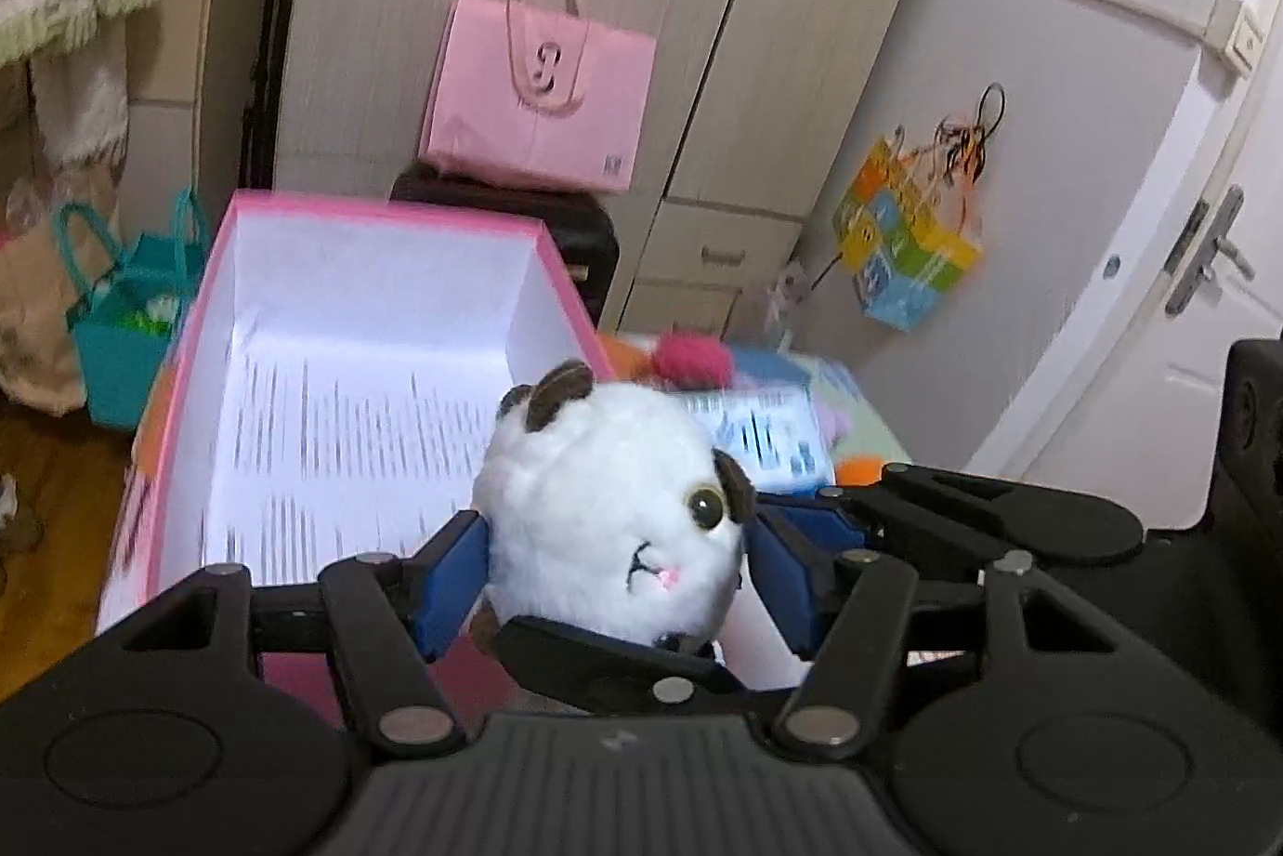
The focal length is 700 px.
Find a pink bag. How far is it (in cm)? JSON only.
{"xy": [536, 97], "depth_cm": 96.3}
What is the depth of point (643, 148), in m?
1.197
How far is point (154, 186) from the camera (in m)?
1.048
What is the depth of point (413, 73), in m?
0.990
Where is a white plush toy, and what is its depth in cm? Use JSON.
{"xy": [607, 515], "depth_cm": 12.4}
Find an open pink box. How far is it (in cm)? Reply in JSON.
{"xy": [364, 385], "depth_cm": 43.1}
